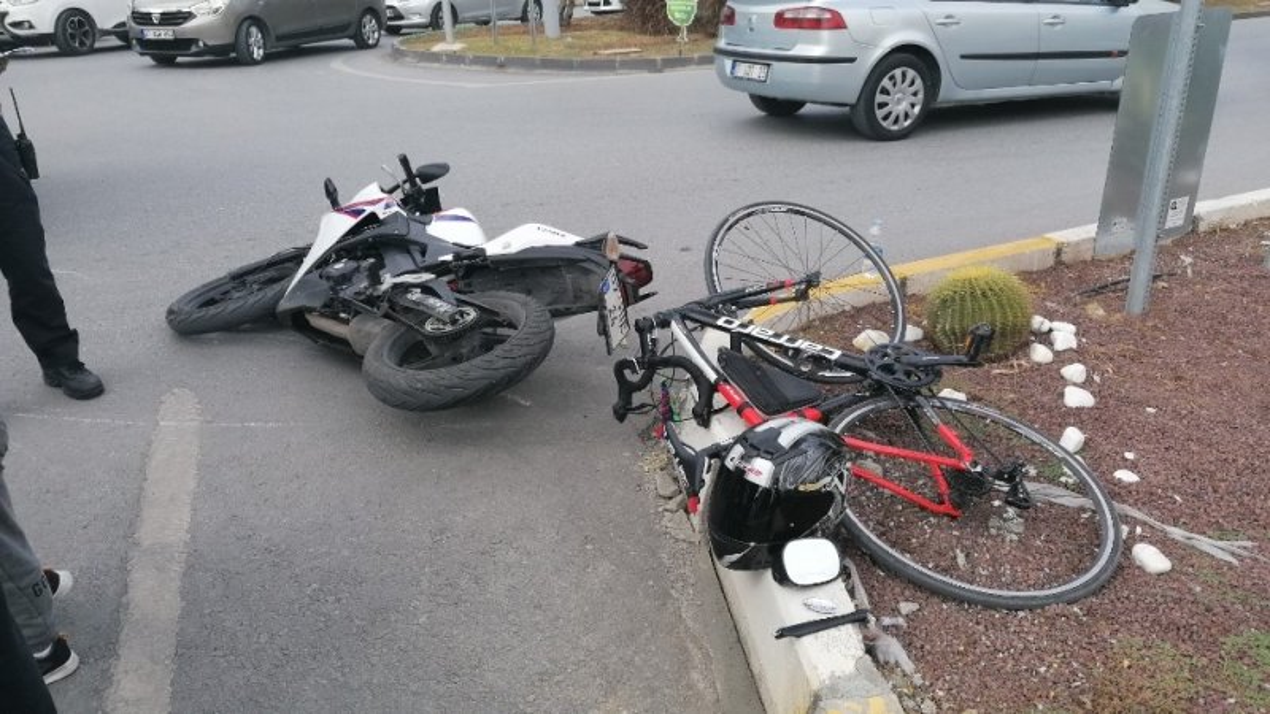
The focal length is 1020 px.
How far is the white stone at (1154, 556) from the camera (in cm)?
300.0
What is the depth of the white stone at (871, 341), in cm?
445.7
